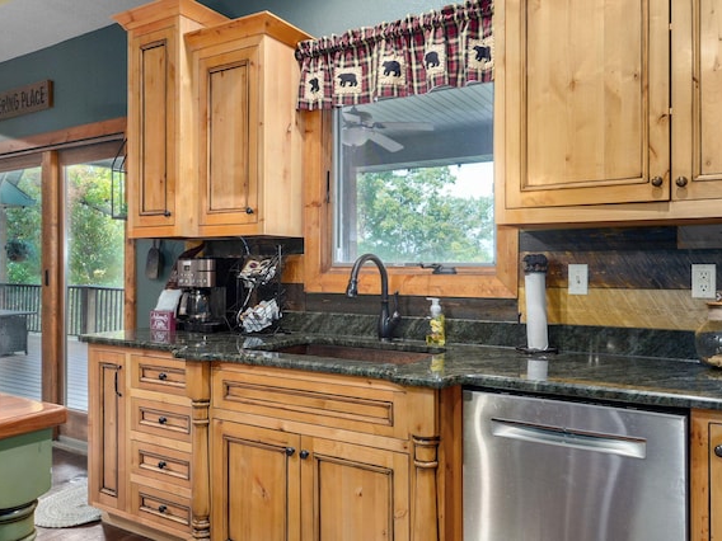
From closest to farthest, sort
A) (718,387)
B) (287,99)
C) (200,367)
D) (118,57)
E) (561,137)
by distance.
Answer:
(718,387) < (561,137) < (200,367) < (287,99) < (118,57)

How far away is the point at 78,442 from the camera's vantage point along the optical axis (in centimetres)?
412

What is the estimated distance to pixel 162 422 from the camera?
269 centimetres

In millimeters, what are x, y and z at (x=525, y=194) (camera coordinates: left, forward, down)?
(-550, 2120, -253)

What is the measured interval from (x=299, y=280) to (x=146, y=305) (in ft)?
3.80

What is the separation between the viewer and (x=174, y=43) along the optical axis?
302 centimetres

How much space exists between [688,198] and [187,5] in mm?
2365

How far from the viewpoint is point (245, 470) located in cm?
240

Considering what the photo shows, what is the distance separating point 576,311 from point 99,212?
3.06 meters

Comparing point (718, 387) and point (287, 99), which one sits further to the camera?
point (287, 99)

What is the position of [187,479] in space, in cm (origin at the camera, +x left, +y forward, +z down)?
(72, 262, 86)

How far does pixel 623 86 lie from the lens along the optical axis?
6.39 feet

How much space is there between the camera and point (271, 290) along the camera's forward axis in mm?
3196

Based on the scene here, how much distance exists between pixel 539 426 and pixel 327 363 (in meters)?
0.74

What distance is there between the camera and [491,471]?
1.92 m

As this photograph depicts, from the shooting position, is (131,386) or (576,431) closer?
(576,431)

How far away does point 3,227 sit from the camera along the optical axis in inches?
183

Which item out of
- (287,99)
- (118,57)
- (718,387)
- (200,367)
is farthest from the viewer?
(118,57)

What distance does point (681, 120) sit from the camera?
1.86 metres

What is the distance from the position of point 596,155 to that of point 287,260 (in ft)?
5.37

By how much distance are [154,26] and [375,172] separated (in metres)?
1.29

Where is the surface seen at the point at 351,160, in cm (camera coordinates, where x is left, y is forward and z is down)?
(5, 309, -54)

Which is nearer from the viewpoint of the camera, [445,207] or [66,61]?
[445,207]
